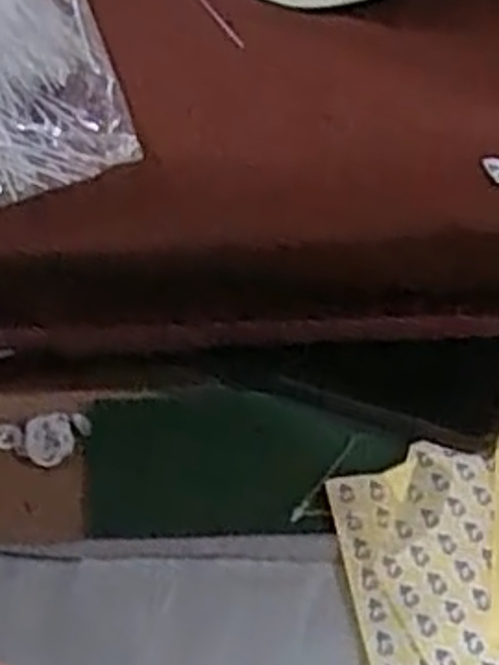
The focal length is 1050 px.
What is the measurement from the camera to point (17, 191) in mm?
437

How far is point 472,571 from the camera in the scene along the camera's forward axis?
466 millimetres

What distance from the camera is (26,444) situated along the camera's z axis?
0.500 m

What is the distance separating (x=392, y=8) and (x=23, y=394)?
281 mm

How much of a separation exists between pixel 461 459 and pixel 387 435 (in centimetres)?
3.6

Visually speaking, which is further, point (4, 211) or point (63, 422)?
point (63, 422)

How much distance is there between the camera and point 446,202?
49.8 cm

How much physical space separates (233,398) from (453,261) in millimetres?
128

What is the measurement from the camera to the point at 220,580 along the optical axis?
46.4cm

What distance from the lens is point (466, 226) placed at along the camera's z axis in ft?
1.588

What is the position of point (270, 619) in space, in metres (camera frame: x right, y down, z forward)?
(0.009, 0.122, 0.459)

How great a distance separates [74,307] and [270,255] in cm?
9.0

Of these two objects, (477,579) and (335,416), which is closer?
(477,579)

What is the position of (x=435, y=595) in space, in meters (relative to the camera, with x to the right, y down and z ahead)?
(0.079, 0.112, 0.459)

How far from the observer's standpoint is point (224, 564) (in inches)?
18.31

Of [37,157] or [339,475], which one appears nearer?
[37,157]

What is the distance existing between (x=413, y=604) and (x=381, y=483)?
0.056 m

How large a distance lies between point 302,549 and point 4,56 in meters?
0.265

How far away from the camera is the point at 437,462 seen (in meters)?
0.500

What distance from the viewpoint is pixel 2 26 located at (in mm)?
502

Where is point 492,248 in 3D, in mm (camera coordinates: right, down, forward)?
(112, -39, 483)
